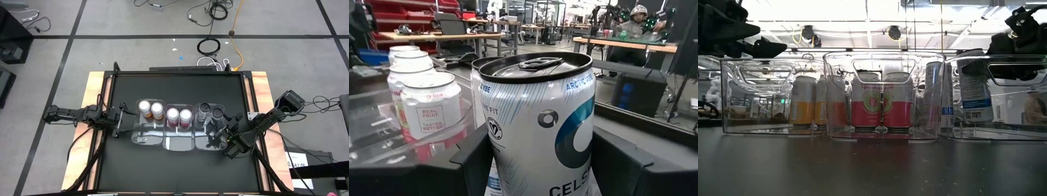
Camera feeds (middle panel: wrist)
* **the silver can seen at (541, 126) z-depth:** 7 centimetres.
